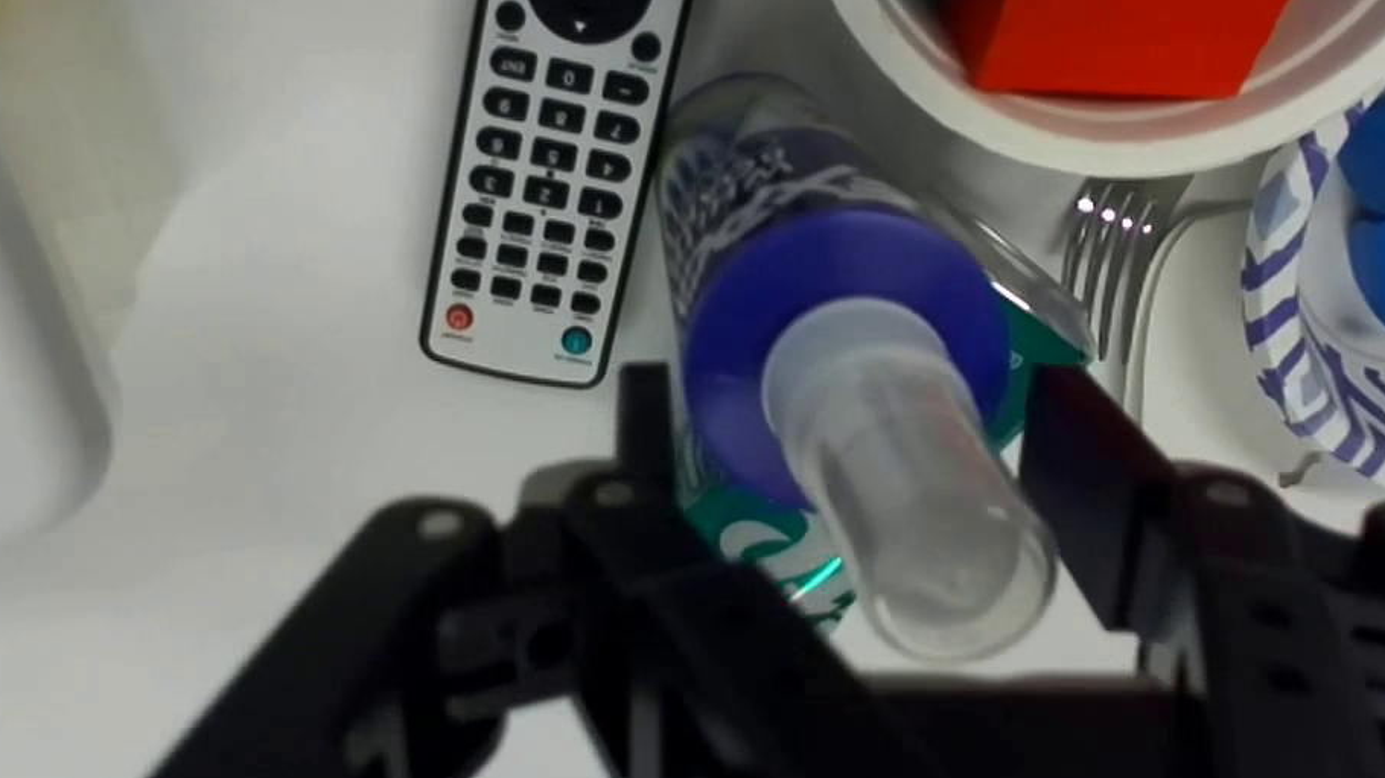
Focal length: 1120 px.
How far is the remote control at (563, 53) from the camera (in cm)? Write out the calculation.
Real span ~ 4.9 cm
Edge pixels: (471, 36), (672, 74)
Apparent span = sqrt((672 - 471)**2 + (74 - 36)**2) = 205 px
Depth = focal length * real span / apparent span = 1120 * 4.9 / 205 = 26.8 cm
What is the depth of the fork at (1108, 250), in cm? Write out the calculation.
Real span ~ 2.6 cm
Edge pixels: (1068, 234), (1150, 268)
Apparent span = sqrt((1150 - 1068)**2 + (268 - 234)**2) = 89 px
Depth = focal length * real span / apparent span = 1120 * 2.6 / 89 = 32.7 cm
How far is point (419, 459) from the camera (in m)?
0.322
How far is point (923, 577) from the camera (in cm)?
12.9
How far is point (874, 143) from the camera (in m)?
0.296
